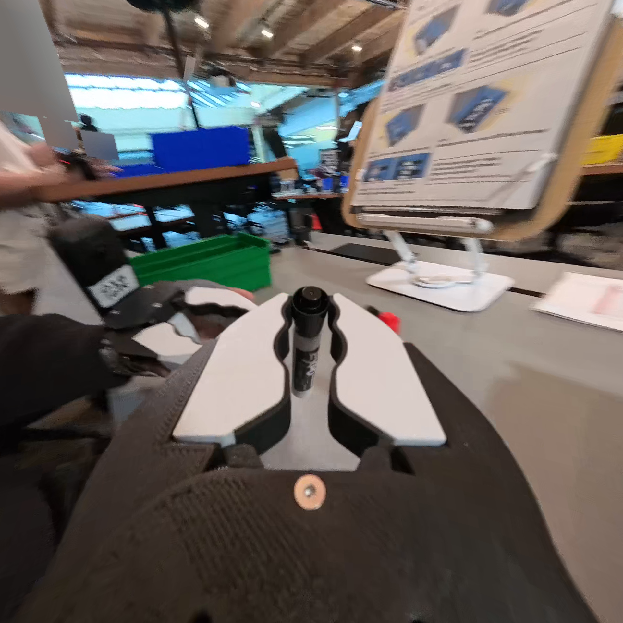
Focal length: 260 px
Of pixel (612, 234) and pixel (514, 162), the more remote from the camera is pixel (612, 234).
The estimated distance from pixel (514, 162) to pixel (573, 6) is 16.1 cm.
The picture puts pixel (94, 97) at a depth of 450.6 cm.
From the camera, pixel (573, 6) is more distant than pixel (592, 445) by 6.7 cm.
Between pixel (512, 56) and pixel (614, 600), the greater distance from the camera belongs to pixel (512, 56).
